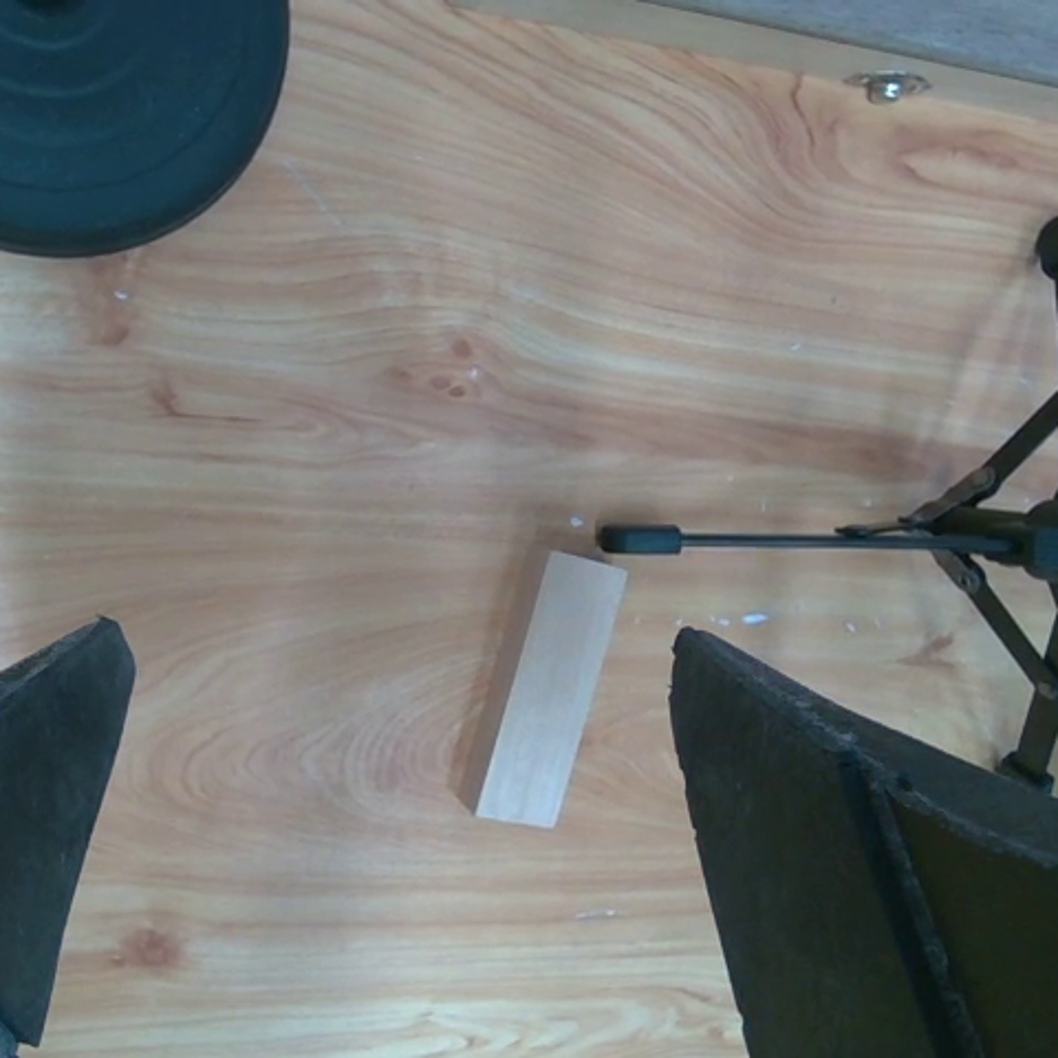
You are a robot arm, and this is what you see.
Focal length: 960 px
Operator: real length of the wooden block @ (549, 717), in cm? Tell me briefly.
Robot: 7.5 cm.
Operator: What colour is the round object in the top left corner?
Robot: Very dark, blackish teal
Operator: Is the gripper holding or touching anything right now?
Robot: No, its fingers are open and empty
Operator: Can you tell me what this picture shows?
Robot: A pale rectangular block lies on a wood-grain surface between two dark gripper fingers, with a dark round object at the top left and part of a black folding-legged stand at the right.
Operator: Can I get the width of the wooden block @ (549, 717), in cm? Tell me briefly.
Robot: I'd say 2.8 cm.
